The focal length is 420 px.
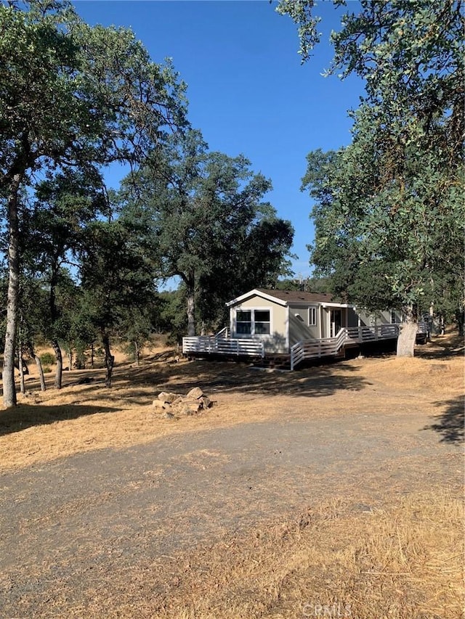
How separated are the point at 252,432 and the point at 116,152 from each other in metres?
7.52

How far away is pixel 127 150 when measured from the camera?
10.4 metres

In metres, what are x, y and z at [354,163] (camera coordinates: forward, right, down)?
(3.69, 1.06, -1.28)

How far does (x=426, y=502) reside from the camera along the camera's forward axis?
411 cm

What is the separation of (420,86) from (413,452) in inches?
185

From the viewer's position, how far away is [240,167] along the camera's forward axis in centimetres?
2441

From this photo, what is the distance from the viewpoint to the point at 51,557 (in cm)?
328

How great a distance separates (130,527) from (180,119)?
9.12 metres

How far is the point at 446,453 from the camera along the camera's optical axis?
233 inches

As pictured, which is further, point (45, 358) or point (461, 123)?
point (45, 358)

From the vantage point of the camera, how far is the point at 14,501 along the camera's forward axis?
14.8 ft

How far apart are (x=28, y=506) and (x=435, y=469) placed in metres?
4.69

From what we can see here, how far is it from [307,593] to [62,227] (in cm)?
1225

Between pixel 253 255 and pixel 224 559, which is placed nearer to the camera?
pixel 224 559

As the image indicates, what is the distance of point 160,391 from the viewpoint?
570 inches

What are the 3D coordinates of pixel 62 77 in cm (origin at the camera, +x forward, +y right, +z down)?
(787, -318, -433)

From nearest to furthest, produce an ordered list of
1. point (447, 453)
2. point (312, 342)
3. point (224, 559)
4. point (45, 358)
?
point (224, 559) → point (447, 453) → point (312, 342) → point (45, 358)

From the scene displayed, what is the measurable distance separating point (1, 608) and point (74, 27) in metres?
10.2

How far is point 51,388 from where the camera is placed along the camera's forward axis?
18297mm

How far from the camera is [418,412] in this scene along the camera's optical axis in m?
9.18

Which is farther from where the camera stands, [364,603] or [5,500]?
[5,500]

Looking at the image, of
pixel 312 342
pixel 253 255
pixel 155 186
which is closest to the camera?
pixel 155 186

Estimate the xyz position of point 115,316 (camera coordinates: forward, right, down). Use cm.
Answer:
(1541, -426, 24)
